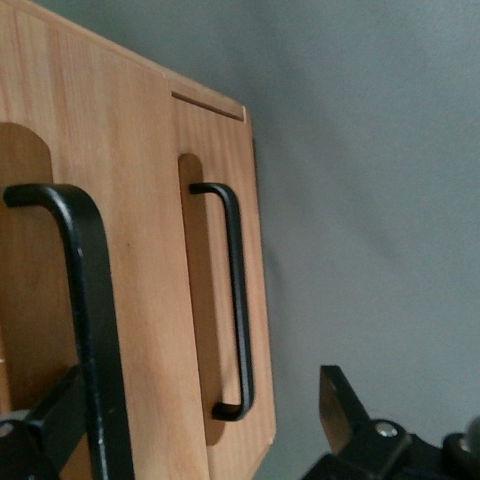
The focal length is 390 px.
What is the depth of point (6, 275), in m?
0.133
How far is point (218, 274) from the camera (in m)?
0.277
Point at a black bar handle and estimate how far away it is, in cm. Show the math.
Pixel: (71, 205)
Edges: (44, 184), (131, 455)
Size in the image = √((131 - 44)² + (455 - 184)²) = 285 px
True size ≈ 9.9 cm
Depth = focal length · true size / size in the image = 390 · 9.9 / 285 = 13.5 cm
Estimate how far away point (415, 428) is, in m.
0.336
